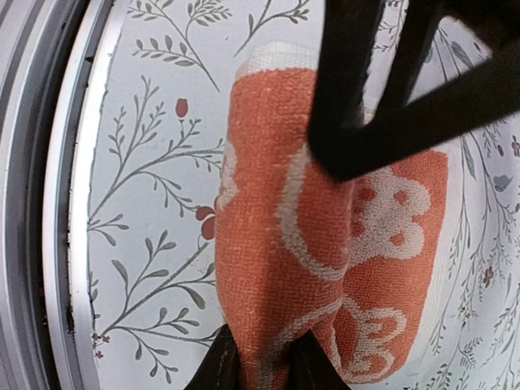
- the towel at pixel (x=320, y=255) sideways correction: Right: 1.5 centimeters.
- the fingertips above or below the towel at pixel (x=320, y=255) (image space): Below.
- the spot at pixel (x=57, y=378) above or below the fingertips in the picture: Below.
